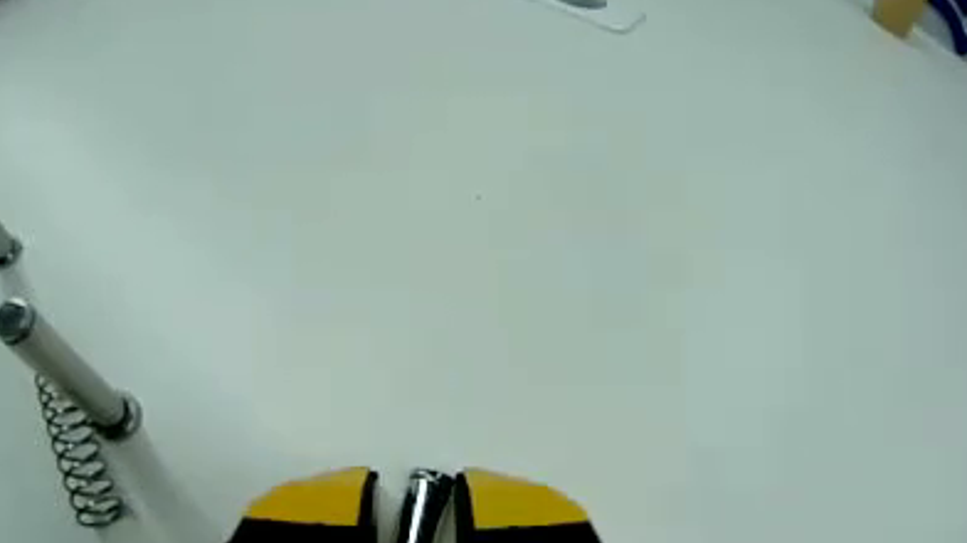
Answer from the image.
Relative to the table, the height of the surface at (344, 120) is 0in.
